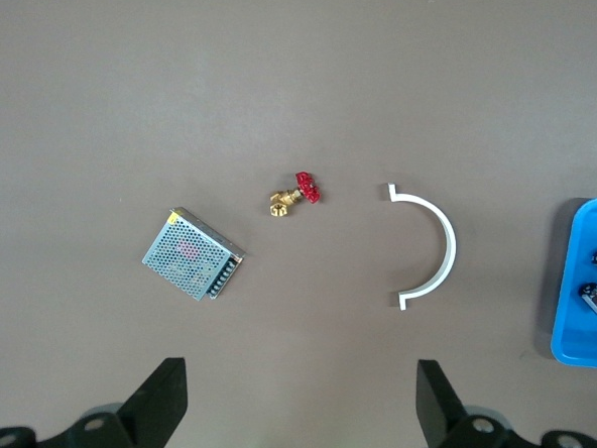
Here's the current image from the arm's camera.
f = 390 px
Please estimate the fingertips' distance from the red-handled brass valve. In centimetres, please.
44.1 centimetres
